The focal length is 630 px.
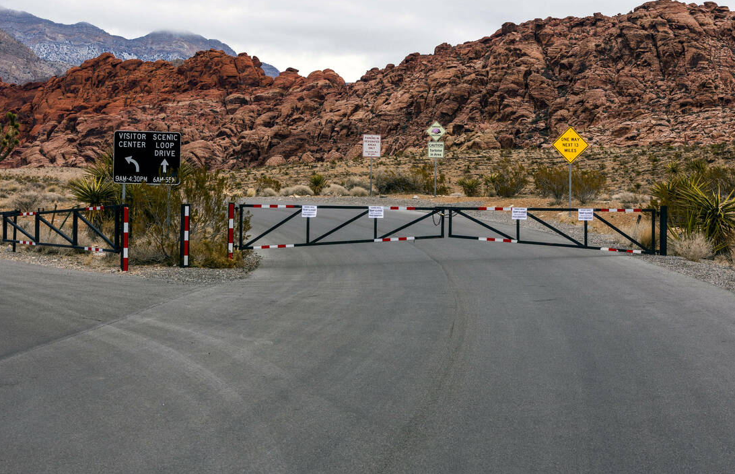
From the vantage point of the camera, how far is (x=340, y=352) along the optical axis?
6.53 meters

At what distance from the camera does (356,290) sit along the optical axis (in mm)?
10408

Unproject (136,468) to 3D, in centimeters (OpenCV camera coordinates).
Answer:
(-141, 141, 385)

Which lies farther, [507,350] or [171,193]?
[171,193]

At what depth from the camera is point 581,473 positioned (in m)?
3.87

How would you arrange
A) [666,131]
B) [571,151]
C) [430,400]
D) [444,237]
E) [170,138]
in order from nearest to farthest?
[430,400] < [170,138] < [444,237] < [571,151] < [666,131]

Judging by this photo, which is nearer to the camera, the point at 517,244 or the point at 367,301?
the point at 367,301

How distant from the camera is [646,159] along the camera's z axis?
53.7 m

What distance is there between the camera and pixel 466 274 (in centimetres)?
1205

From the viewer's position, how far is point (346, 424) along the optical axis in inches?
180

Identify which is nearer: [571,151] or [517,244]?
[517,244]

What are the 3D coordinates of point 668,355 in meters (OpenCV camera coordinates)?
(3.07, 1.21, 6.52)

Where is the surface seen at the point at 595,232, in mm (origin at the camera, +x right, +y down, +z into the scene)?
(7285, -141, 20309)

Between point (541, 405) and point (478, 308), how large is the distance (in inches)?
152

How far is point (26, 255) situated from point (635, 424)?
14.4 meters

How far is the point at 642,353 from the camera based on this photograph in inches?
259

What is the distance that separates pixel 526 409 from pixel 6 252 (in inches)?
572

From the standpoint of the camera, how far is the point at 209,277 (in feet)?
38.4

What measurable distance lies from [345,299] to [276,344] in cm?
278

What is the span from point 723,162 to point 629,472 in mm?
49051

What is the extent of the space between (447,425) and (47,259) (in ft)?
40.8

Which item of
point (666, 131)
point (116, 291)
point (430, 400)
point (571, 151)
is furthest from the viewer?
point (666, 131)

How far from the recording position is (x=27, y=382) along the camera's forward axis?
5478mm
